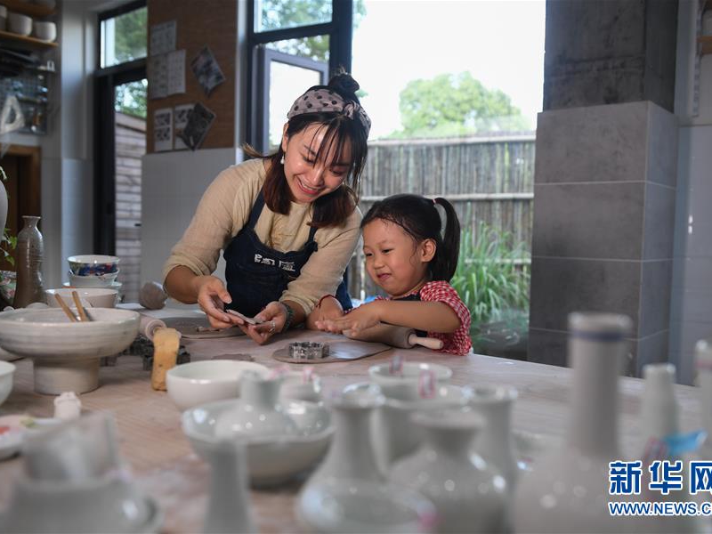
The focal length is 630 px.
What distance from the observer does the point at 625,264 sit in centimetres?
266

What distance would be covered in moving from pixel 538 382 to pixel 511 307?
3.43m

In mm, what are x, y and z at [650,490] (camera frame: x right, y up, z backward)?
(283, -215, -614)

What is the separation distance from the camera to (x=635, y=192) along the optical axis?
2618 millimetres

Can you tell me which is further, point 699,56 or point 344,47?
point 344,47

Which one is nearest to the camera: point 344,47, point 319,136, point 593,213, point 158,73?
point 319,136

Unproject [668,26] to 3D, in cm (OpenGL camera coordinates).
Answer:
(139, 107, -284)

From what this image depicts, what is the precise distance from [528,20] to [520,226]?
156 centimetres

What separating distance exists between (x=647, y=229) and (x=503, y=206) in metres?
2.48

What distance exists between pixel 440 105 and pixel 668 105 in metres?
2.58

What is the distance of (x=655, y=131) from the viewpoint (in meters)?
2.64

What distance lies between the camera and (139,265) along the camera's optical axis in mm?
5768

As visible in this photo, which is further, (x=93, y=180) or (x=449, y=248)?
(x=93, y=180)

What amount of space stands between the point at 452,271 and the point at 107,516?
4.87ft

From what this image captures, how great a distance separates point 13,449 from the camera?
826mm

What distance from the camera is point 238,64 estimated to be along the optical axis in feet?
14.6

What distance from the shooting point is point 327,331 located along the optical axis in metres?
1.84

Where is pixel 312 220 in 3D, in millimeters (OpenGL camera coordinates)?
(-138, 149, -2018)

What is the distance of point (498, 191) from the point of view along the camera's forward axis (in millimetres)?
5164

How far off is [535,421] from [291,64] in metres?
3.85

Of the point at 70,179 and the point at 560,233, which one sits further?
the point at 70,179

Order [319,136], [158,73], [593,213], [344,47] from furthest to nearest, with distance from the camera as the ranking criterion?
[158,73] → [344,47] → [593,213] → [319,136]

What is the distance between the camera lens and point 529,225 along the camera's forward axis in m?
4.97
